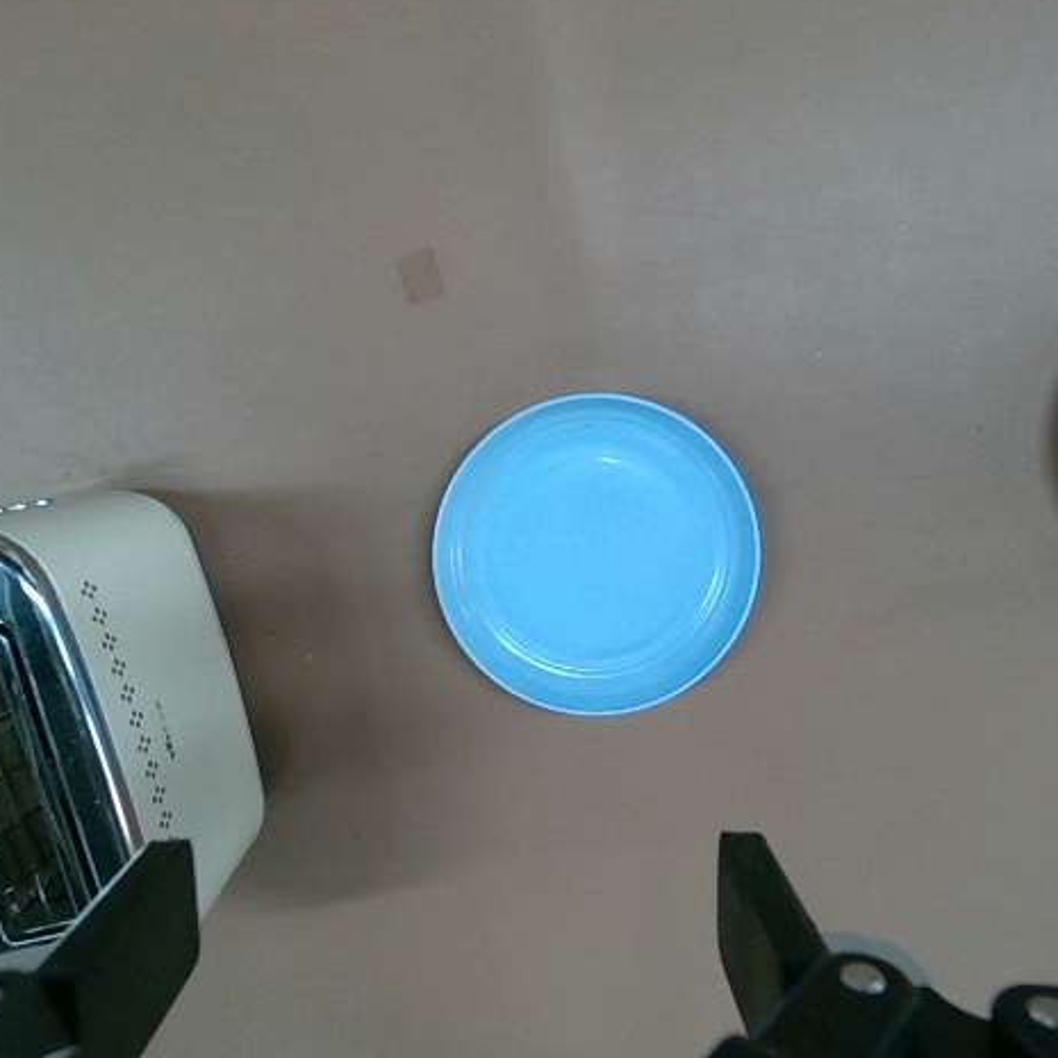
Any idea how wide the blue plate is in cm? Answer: The real-world width of the blue plate is close to 19.8 cm.
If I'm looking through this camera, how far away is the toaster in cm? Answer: The camera is separated from the toaster by 38.2 cm.
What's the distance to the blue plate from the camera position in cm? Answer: The scene depth at the blue plate is 54.8 cm.
